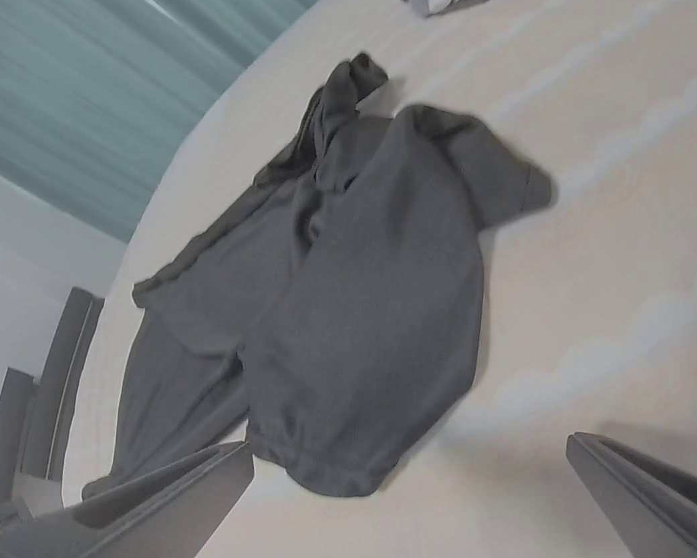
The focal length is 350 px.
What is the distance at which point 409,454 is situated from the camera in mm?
136

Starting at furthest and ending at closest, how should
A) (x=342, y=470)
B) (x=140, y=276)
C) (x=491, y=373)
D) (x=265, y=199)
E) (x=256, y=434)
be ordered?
(x=140, y=276)
(x=265, y=199)
(x=256, y=434)
(x=342, y=470)
(x=491, y=373)

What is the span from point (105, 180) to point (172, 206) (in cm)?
167.2

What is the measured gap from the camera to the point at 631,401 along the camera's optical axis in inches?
3.37

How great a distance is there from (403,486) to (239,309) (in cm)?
20.4

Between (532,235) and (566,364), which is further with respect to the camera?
(532,235)

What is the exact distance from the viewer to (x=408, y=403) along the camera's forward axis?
0.457 ft

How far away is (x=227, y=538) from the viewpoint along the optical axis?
0.19 m

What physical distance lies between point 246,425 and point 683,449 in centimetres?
22.4

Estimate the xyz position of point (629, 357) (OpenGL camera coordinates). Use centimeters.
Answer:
(9.3, -2.7, -9.1)

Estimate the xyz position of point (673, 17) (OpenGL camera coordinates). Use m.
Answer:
(0.179, 0.152, -0.111)

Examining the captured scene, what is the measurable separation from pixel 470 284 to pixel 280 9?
161.6 cm

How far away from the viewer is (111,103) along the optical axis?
1518 millimetres

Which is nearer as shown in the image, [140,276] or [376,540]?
[376,540]

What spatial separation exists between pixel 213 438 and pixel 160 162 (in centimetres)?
206.1

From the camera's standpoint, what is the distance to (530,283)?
128mm

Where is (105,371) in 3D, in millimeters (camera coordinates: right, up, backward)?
(-506, -189, -636)

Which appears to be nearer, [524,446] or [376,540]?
[524,446]

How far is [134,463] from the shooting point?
0.33 meters

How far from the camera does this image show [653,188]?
0.335ft

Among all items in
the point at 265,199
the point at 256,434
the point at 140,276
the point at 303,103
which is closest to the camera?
the point at 256,434

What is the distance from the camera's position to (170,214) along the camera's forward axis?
75.0 cm

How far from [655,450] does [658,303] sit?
1.94 inches
